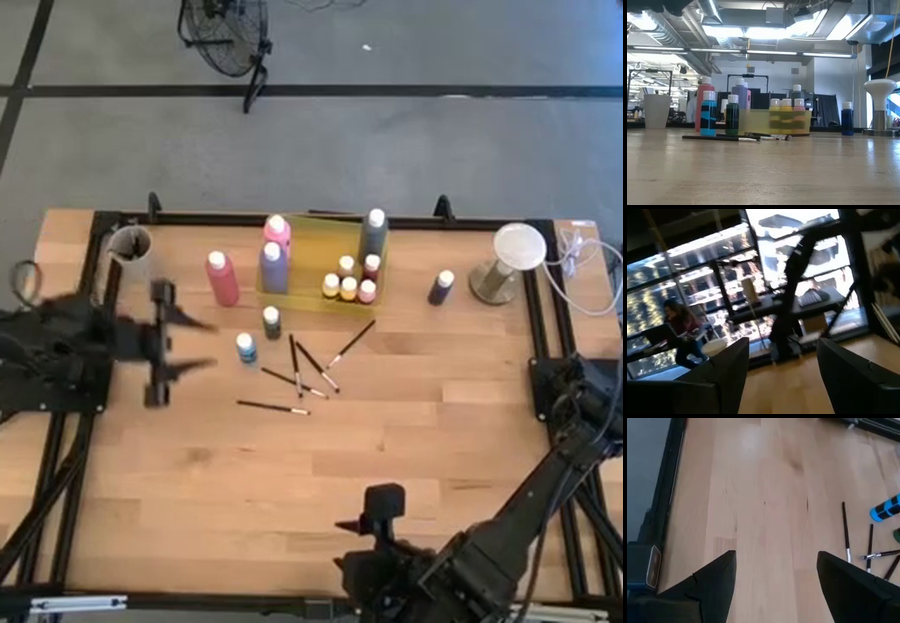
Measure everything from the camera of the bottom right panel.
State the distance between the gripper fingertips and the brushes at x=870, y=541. Roughly 35.8 cm.
